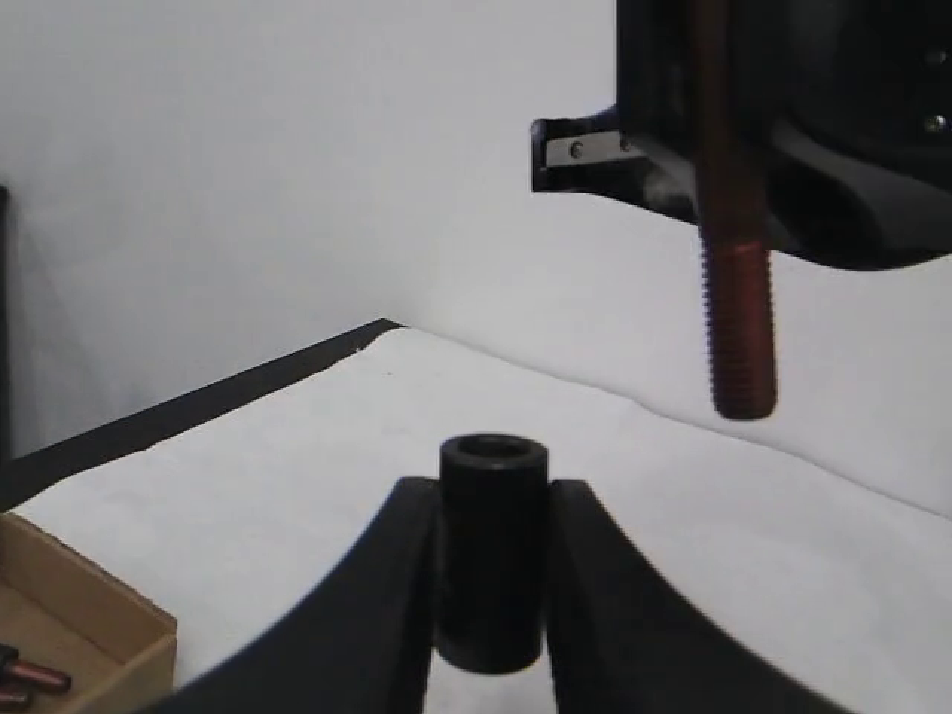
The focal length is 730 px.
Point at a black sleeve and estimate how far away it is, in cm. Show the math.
Location: (493, 580)
Edge pixels: (489, 674), (495, 433)
Size in the image = √((495 - 489)² + (674 - 433)²) = 241 px
Physical size ≈ 3.5 cm
Depth = focal length · physical size / size in the image = 730 · 3.5 / 241 = 10.6 cm
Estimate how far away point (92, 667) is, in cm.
37.5
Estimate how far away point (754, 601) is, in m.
0.51
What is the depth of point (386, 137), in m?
0.81
